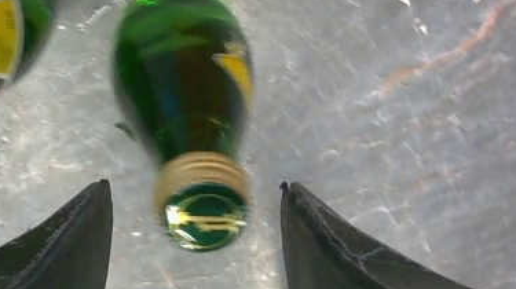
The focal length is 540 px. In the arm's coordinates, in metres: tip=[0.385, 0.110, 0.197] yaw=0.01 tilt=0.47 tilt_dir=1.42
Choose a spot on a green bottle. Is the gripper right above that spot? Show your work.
Green bottle: pixel (182, 57)
Spot straight below the gripper: (195, 201)
Offset right in the image ≈ 0.001 m
Offset up in the image ≈ 0.021 m
Image right, in the arm's axes = (cos(yaw), sin(yaw)) = (cos(0.01), sin(0.01)) = (1.000, 0.010)
Image up, in the arm's axes = (-sin(yaw), cos(yaw)) = (-0.010, 1.000)
Move = offset right × image right + offset up × image up = 0.001 × (1.000, 0.010) + 0.021 × (-0.010, 1.000) = (0.001, 0.021) m
Target = tip + move = (0.385, 0.110) + (0.001, 0.021) = (0.386, 0.131) m
Length of the move = √(0.001² + 0.021²) = 0.021 m
Lined up (within 0.02 m)? 0.021 ≥ 0.02, so no
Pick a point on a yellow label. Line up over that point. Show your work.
Yellow label: pixel (234, 62)
Spot straight below the gripper: (195, 201)
Offset right in the image ≈ 0.022 m
Offset up in the image ≈ 0.016 m
Image right, in the arm's axes = (cos(yaw), sin(yaw)) = (cos(0.01), sin(0.01)) = (1.000, 0.010)
Image up, in the arm's axes = (-sin(yaw), cos(yaw)) = (-0.010, 1.000)
Move = offset right × image right + offset up × image up = 0.022 × (1.000, 0.010) + 0.016 × (-0.010, 1.000) = (0.022, 0.016) m
Target = tip + move = (0.385, 0.110) + (0.022, 0.016) = (0.407, 0.126) m
Length of the move = √(0.022² + 0.016²) = 0.027 m
Lined up to begin with (within 0.02 m)? 0.027 ≥ 0.02, so no
